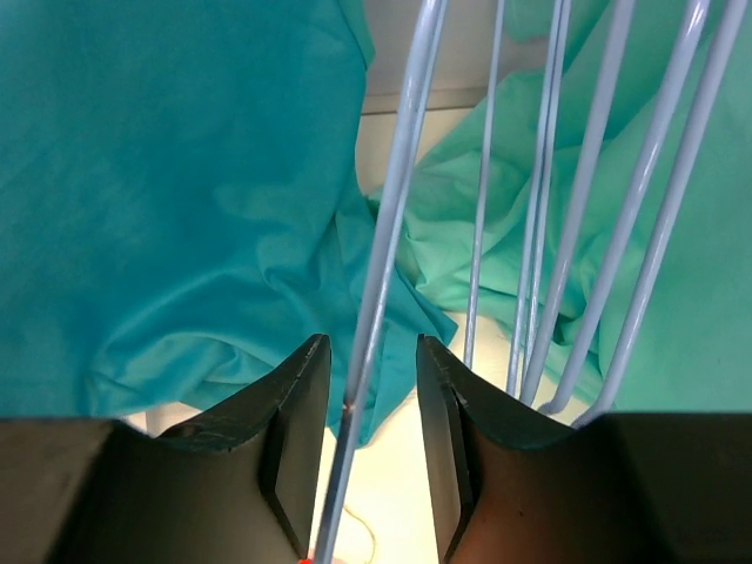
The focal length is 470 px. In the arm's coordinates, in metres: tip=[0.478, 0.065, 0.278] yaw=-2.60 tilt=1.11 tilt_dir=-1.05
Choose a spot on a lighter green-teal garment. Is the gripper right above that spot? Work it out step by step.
Lighter green-teal garment: pixel (690, 358)
Where the gripper would land: (371, 380)
Error right in the image ~ 0.203 m
Error up in the image ~ 0.006 m
Image right, in the arm's axes = (cos(yaw), sin(yaw)) = (cos(-2.60), sin(-2.60)) = (-0.857, -0.516)
Image up, in the arm's axes = (-sin(yaw), cos(yaw)) = (0.516, -0.857)
Move = error right * image right + error up * image up = 0.203 * (-0.857, -0.516) + 0.006 * (0.516, -0.857) = (-0.171, -0.110) m
New position = tip + move = (0.478, 0.065) + (-0.171, -0.110) = (0.307, -0.045) m
Distance to move = sqrt((-0.171)**2 + (-0.110)**2) = 0.203 m
Lined up (within 0.02 m)? 0.203 >= 0.02, so no
